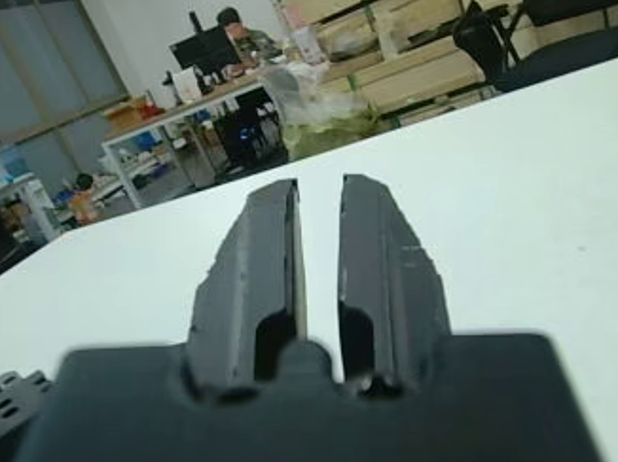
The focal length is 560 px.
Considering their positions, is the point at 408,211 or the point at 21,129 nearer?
the point at 408,211

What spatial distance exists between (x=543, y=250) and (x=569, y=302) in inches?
2.00

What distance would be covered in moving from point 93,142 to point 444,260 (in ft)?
15.402

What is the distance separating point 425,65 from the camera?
2.351 metres

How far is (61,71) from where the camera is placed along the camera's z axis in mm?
4505

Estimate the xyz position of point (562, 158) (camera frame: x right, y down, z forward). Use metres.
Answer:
(0.181, -0.052, 0.397)

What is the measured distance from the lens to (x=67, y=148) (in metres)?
4.397

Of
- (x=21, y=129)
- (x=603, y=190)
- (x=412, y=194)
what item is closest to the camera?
(x=603, y=190)

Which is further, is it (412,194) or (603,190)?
(412,194)

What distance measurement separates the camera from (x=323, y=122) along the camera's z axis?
242.8 cm

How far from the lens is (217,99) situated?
2859mm

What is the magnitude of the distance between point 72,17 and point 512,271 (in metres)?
5.186

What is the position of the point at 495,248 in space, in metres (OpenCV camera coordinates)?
(0.109, 0.010, 0.327)

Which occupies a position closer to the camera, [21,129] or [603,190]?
[603,190]

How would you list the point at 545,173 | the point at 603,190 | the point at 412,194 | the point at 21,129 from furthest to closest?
1. the point at 21,129
2. the point at 412,194
3. the point at 545,173
4. the point at 603,190

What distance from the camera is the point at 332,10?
2.649 m

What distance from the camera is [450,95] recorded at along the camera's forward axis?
2361 mm

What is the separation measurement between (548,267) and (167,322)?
276 mm

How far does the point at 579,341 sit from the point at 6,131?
4512 mm

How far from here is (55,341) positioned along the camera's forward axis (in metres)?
0.494

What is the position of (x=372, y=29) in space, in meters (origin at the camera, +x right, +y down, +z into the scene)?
(0.298, -0.947, 2.607)

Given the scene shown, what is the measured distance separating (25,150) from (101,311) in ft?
13.533

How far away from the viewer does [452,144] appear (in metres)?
0.524
